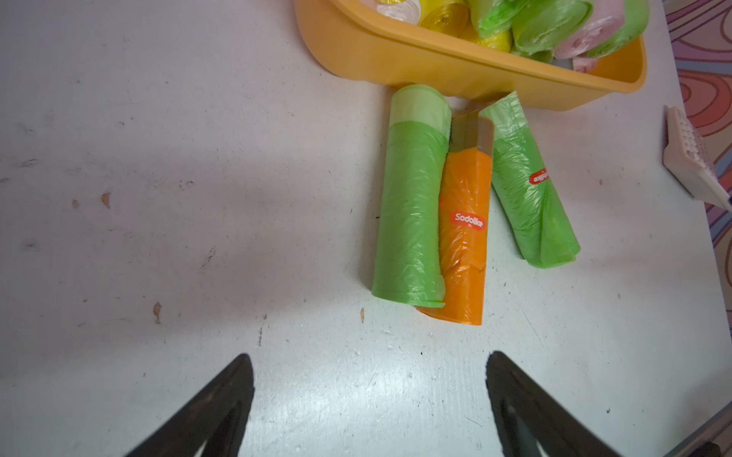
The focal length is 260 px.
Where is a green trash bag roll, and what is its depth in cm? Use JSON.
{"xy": [408, 277], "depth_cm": 16.3}
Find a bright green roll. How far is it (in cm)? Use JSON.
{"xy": [550, 19], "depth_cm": 19.0}
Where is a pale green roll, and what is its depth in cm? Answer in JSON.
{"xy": [492, 16], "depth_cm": 18.8}
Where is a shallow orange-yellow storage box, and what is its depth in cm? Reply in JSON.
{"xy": [367, 46], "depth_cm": 15.2}
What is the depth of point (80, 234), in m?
0.13
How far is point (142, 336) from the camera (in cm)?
13.7
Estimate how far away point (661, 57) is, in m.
0.46
